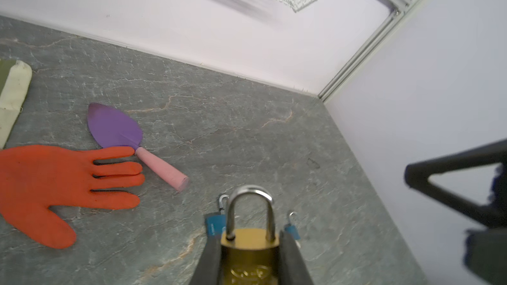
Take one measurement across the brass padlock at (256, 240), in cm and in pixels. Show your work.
Real size ≈ 2.3 cm
Edge pixels: (221, 240), (278, 240)
Size in pixels = 278 - 221 = 57 px
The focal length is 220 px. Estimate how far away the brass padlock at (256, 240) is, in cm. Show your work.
Distance = focal length × real size / size in pixels = 220 × 2.3 / 57 = 8.9 cm
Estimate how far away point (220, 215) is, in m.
0.37
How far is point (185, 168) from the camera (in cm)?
40.8
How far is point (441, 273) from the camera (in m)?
0.56
